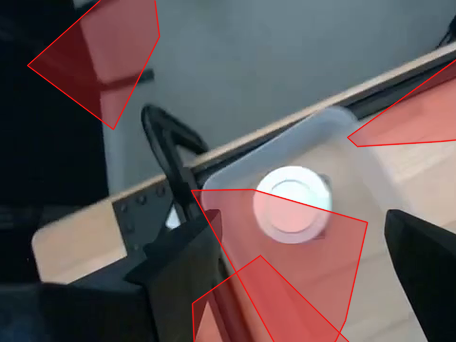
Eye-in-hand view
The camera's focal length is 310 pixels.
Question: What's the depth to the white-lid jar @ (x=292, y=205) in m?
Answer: 0.183 metres.

